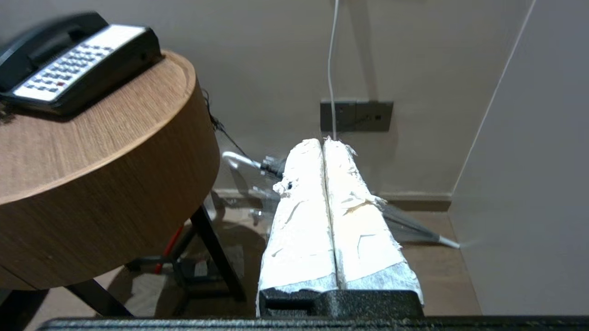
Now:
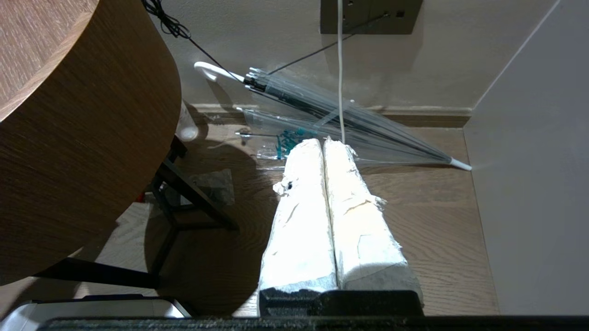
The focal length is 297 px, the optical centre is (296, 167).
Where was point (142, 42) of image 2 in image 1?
[207, 120]
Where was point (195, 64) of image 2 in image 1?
[223, 154]
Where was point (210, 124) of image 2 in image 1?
[227, 208]
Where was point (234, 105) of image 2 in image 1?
[250, 191]
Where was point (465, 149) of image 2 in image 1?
[452, 230]
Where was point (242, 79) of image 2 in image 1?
[259, 165]
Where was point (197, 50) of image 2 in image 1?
[228, 142]
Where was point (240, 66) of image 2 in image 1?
[259, 155]
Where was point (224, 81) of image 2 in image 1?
[243, 169]
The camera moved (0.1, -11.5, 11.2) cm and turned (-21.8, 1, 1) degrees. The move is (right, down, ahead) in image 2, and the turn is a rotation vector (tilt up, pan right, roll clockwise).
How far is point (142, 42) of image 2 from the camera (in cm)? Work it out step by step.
Match in image 1: (207, 120)
Lens distortion: small
Corrected for the turn = (207, 120) rotated by (21.8, -1, -1) degrees = (185, -9)
Shift in y = -9 - 42 = -51 px
Pixels from centre = -9 - 167 = -176 px
Depth = (focal length * move down - pixels from centre * move ahead) / shift = (297 * (-11.5) - (-176) * 11.2) / (-51) = (-3415.5 - (-1971.2)) / (-51) = -1444.3 / (-51) = 28.3 cm
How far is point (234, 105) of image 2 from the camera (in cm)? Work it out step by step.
Match in image 1: (250, 191)
Lens distortion: small
Corrected for the turn = (250, 191) rotated by (21.8, -1, -1) degrees = (242, 76)
Shift in y = 76 - 105 = -29 px
Pixels from centre = 76 - 167 = -91 px
Depth = (focal length * move down - pixels from centre * move ahead) / shift = (297 * (-11.5) - (-91) * 11.2) / (-29) = (-3415.5 - (-1019.2)) / (-29) = -2396.3 / (-29) = 82.6 cm
